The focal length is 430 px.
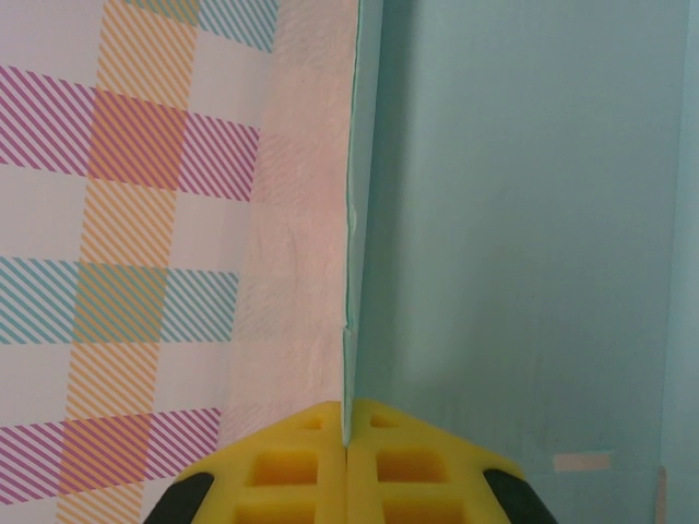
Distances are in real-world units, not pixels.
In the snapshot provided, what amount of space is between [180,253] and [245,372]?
15.3cm

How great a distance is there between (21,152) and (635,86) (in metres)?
0.481

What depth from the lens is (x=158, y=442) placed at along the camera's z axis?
51.2 centimetres

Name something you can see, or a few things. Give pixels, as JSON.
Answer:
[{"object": "thin upright sheet", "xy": [363, 131]}]

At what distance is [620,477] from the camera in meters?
0.107

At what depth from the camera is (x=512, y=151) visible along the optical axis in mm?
109

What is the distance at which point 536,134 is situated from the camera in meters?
0.110

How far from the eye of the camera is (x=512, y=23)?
0.360ft

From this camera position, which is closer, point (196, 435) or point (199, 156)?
point (199, 156)

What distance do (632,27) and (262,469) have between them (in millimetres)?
136

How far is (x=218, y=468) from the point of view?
64 millimetres

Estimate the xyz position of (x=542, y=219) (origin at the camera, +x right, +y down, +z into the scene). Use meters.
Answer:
(0.051, -0.011, 0.109)

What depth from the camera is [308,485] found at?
0.060 metres

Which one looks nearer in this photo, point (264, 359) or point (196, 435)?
point (264, 359)

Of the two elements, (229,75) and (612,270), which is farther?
(229,75)

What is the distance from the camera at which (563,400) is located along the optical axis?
4.29 inches

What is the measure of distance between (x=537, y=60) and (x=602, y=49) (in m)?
0.017

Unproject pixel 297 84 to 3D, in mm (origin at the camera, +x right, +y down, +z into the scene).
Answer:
(-44, -172, 410)
